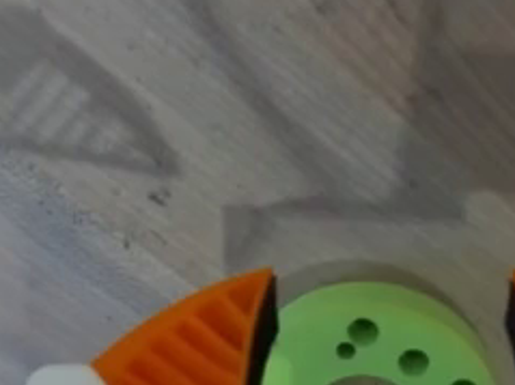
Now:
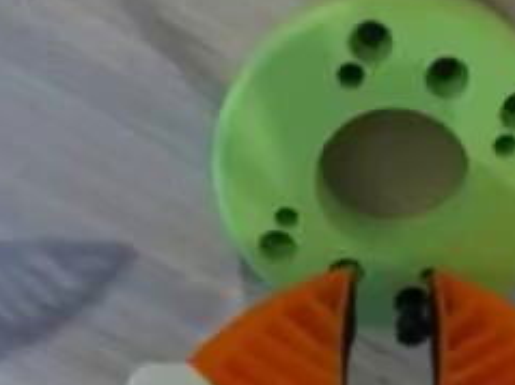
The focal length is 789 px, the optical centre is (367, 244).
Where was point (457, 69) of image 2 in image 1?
[422, 358]
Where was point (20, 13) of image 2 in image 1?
[115, 258]
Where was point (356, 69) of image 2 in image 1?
[350, 347]
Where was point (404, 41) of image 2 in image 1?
[386, 335]
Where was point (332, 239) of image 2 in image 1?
out of view
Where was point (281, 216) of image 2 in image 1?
out of view
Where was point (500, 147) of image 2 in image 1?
out of view
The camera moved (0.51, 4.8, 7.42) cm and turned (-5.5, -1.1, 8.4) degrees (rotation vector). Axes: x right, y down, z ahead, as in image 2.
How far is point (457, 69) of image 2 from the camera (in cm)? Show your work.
In image 1: (422, 358)
Lens distortion: small
Corrected for the turn = (422, 358) rotated by (5.5, 1.1, -8.4) degrees = (447, 272)
Disparity in y = 272 - 69 = 203 px
Pixels from centre = 272 - 244 = 28 px
Depth = (focal length * move down - pixels from centre * move ahead) / disparity = (789 * 4.8 - 28 * 7.42) / 203 = (3787.2 - 207.76) / 203 = 3579.44 / 203 = 17.6 cm
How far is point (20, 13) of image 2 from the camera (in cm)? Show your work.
In image 1: (115, 258)
Lens distortion: small
Corrected for the turn = (115, 258) rotated by (5.5, 1.1, -8.4) degrees = (131, 218)
Disparity in y = 218 - 13 = 205 px
Pixels from centre = 218 - 244 = -26 px
Depth = (focal length * move down - pixels from centre * move ahead) / disparity = (789 * 4.8 - (-26) * 7.42) / 205 = (3787.2 - (-192.92)) / 205 = 3980.12 / 205 = 19.4 cm
